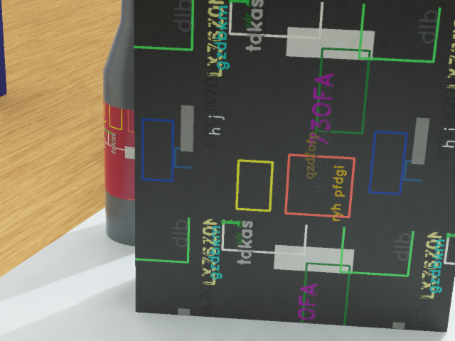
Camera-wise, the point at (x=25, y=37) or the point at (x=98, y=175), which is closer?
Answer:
the point at (x=98, y=175)
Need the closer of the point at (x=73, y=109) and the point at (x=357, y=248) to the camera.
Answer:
the point at (x=357, y=248)
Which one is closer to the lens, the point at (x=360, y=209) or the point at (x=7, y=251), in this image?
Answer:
the point at (x=360, y=209)
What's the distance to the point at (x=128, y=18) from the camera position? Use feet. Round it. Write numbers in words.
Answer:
two feet
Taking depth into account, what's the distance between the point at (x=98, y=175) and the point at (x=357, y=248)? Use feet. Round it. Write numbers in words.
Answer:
seven feet
